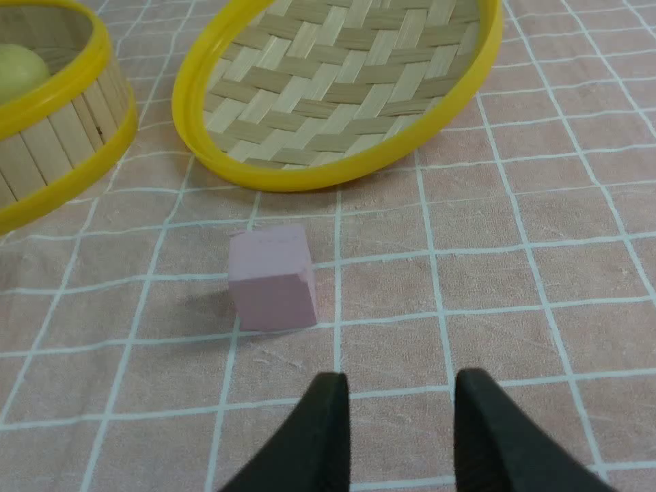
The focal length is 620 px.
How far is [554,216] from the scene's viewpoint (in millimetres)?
321

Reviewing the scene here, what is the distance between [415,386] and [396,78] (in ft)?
0.722

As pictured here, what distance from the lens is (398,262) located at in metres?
0.311

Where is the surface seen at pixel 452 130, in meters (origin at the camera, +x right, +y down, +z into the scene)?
(0.080, -0.074, 0.397)

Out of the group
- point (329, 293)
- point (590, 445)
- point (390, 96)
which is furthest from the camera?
point (390, 96)

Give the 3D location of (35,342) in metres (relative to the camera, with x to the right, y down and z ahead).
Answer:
(-0.138, 0.046, 0.307)

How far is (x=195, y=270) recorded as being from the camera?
0.329 meters

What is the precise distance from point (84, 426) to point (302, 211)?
0.156 metres

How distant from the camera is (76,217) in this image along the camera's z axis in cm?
38.0

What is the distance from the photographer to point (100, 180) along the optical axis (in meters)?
0.408

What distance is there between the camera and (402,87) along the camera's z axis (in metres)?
0.388

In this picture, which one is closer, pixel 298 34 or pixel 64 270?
pixel 64 270

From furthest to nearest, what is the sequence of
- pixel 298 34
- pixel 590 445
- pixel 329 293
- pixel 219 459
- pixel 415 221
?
pixel 298 34 > pixel 415 221 > pixel 329 293 > pixel 219 459 > pixel 590 445

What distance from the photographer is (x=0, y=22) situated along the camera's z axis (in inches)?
19.94

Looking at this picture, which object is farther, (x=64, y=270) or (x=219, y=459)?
(x=64, y=270)

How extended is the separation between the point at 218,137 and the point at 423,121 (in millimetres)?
148

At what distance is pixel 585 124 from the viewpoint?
38.1 cm

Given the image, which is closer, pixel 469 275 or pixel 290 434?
pixel 290 434

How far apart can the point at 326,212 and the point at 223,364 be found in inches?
4.40

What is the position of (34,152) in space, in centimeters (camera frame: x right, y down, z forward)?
(-16.8, -5.4, 37.3)

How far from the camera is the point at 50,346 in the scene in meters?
0.304

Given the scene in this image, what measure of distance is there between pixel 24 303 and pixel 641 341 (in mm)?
296

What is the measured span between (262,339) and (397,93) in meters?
0.185
